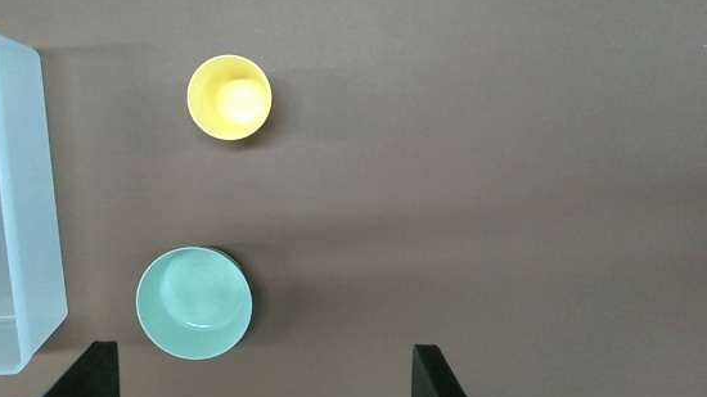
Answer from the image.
What's the distance from the claw tips to the bowl located at (x=194, y=299)? Answer in centimeters.
42.3 centimetres
